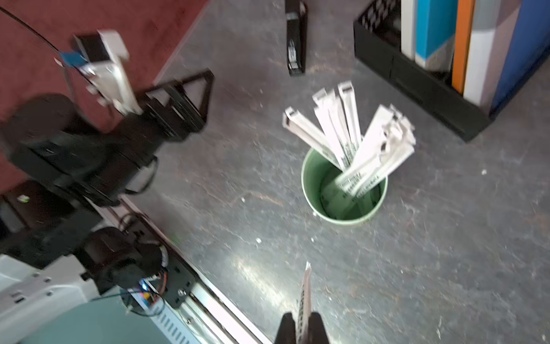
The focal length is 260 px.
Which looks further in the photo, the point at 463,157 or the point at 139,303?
the point at 139,303

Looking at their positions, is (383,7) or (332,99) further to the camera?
(383,7)

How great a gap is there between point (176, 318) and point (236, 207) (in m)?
0.223

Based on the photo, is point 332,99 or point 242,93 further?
point 242,93

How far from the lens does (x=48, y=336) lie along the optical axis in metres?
0.588

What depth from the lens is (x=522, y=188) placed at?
36.0 centimetres

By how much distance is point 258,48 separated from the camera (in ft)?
1.855

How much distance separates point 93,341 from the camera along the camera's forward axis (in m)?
0.552

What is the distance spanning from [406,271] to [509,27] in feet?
1.076

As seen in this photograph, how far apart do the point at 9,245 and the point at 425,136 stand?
0.554m

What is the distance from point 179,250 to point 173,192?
11.1cm

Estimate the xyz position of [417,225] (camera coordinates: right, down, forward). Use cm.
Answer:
(23.7, 8.2, 39.9)

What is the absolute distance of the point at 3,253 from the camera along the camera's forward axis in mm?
284

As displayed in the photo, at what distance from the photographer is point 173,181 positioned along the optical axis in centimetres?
57.0

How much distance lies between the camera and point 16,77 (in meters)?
0.505

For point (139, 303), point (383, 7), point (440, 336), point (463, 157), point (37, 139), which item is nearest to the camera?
point (37, 139)

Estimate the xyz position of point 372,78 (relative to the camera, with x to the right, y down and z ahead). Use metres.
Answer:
(0.184, -0.162, 0.472)

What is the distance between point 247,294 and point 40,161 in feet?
1.116

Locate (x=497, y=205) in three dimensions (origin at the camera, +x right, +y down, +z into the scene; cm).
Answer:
(35.1, 4.9, 36.7)

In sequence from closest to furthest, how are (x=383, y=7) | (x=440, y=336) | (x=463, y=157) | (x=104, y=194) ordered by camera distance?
(x=104, y=194) < (x=440, y=336) < (x=463, y=157) < (x=383, y=7)

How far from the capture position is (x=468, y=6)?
253mm

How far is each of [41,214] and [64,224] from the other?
0.073 ft

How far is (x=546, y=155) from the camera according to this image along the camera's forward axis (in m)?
0.357
